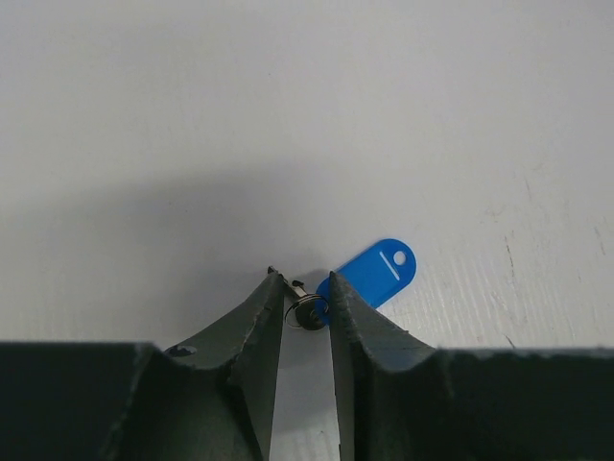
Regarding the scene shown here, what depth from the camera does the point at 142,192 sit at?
148 millimetres

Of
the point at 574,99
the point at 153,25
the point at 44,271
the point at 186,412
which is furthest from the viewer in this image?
the point at 574,99

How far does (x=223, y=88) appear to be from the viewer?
0.524 ft

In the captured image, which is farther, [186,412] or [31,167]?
[31,167]

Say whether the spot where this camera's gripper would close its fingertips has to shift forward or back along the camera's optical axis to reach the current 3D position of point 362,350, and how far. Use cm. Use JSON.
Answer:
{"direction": "back", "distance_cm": 7.5}

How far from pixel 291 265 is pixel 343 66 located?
9.3 cm

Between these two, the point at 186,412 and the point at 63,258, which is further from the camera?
the point at 63,258

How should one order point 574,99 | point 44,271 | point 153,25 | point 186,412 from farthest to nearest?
point 574,99, point 153,25, point 44,271, point 186,412

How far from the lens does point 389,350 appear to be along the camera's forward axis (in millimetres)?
75

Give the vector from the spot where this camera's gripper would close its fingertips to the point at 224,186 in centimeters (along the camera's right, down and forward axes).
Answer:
(-3.4, -3.7, 0.4)

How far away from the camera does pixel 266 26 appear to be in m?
0.167

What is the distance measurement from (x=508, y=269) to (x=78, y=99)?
19.6 cm

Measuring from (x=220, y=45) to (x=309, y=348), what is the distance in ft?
0.438

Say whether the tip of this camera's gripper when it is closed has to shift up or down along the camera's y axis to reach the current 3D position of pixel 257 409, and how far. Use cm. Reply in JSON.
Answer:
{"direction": "down", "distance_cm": 1.7}

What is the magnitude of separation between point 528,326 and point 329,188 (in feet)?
0.346

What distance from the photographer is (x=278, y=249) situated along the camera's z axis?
0.501ft

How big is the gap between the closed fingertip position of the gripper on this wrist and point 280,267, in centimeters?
1.2

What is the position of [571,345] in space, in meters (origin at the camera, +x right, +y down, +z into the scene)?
(0.117, 0.049, 0.165)

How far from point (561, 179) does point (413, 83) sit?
3.30 inches

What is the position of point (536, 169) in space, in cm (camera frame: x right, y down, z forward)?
(10.8, -3.1, 17.6)

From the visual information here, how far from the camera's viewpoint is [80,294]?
13.9 centimetres

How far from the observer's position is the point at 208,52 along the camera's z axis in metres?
0.162

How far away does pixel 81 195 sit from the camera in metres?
0.145

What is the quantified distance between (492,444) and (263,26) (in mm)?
179

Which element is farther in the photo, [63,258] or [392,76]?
[392,76]

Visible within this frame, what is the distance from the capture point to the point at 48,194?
143 mm

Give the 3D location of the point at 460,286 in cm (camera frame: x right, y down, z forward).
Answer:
(6.6, 2.2, 16.1)
